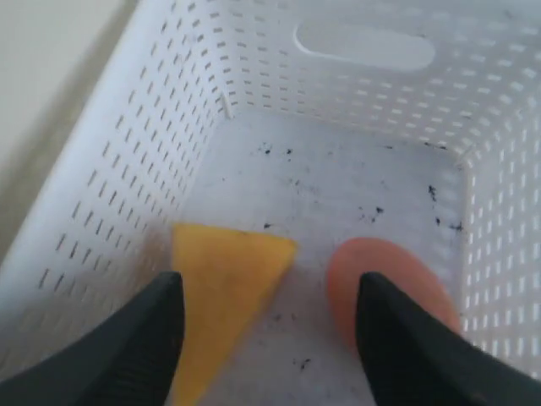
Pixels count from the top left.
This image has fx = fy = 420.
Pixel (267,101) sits 20.9 cm from the camera.
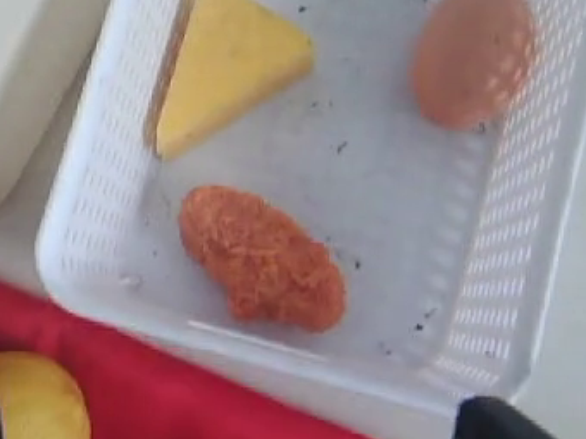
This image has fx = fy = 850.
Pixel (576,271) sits 33.3 cm from the camera.
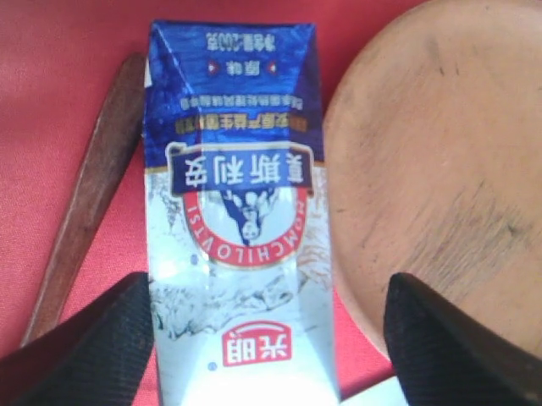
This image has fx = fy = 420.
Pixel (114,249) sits 14.1 cm from the camera.
